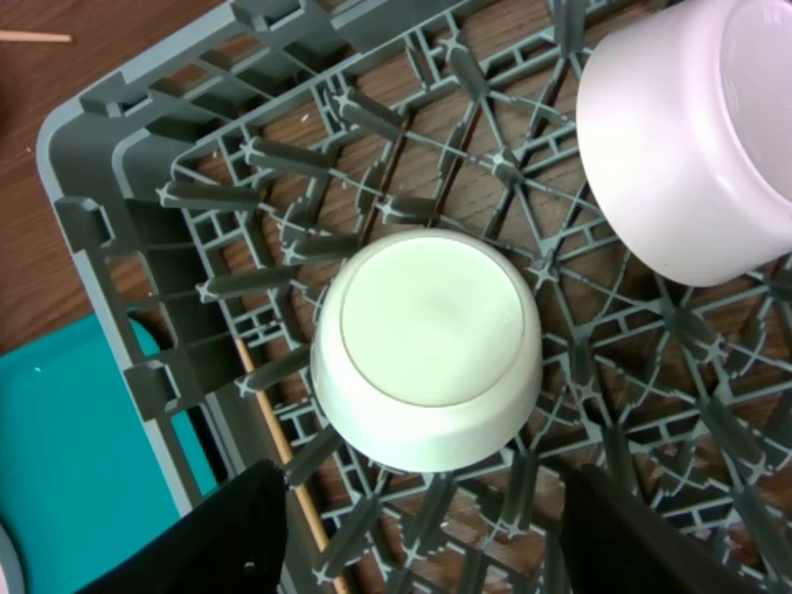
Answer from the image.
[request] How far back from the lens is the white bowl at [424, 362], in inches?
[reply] 9in
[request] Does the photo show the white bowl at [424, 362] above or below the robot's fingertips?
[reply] above
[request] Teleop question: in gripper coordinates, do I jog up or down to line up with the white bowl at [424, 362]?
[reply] down
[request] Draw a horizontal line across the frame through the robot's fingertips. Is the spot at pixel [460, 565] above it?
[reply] no
